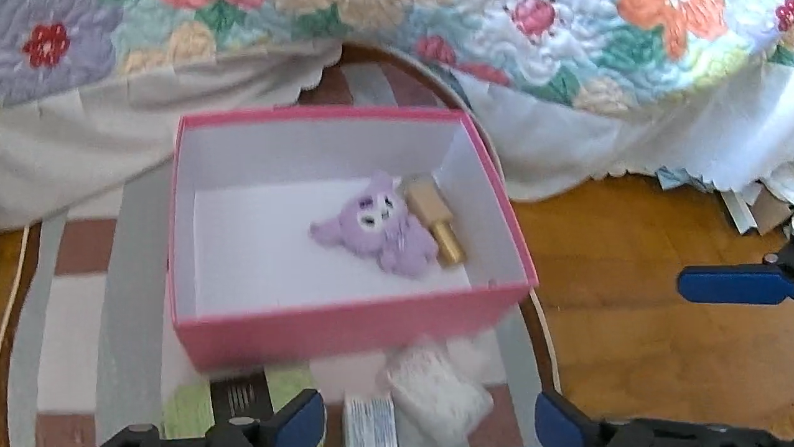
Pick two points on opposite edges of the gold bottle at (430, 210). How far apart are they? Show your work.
Real size ≈ 10.3 cm
Edge pixels: (413, 179), (460, 264)
Size in the image = √((460 − 413)² + (264 − 179)²) = 97 px
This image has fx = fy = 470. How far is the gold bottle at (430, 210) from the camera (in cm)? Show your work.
Distance = focal length × real size ÷ size in the image = 470 × 10.3 ÷ 97 = 49.9 cm
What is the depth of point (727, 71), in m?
0.38
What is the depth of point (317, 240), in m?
0.44
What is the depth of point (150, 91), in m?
0.37
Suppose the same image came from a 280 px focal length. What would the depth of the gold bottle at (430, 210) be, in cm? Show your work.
Distance = focal length × real size ÷ size in the image = 280 × 10.3 ÷ 97 = 29.7 cm
